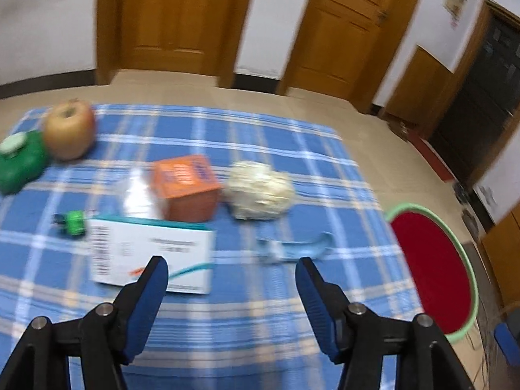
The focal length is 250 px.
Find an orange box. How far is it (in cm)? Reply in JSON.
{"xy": [186, 188], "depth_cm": 18.5}
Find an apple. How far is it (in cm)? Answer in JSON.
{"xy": [70, 129], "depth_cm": 20.4}
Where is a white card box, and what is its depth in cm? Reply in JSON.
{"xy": [128, 246], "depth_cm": 15.3}
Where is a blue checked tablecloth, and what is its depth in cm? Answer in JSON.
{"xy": [198, 332], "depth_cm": 15.7}
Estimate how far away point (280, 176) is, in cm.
22.1
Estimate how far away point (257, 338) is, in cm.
16.1
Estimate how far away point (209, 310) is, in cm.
17.0
